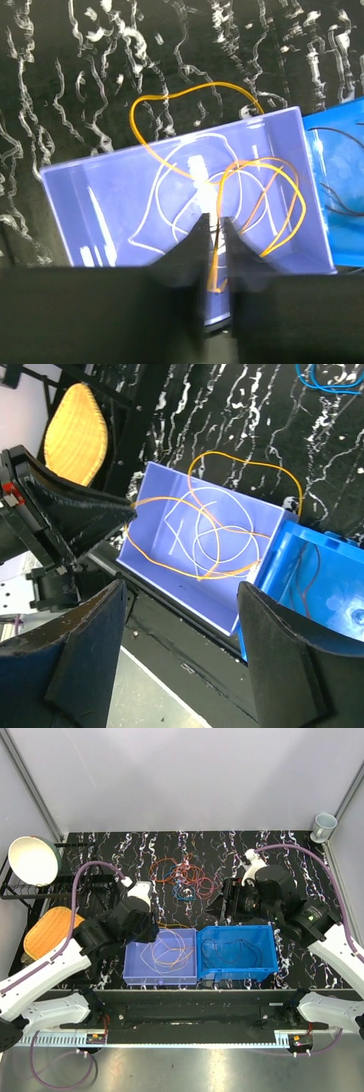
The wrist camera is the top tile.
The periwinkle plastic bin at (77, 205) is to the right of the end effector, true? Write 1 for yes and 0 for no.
0
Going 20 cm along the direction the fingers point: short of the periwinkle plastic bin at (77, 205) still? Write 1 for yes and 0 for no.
0
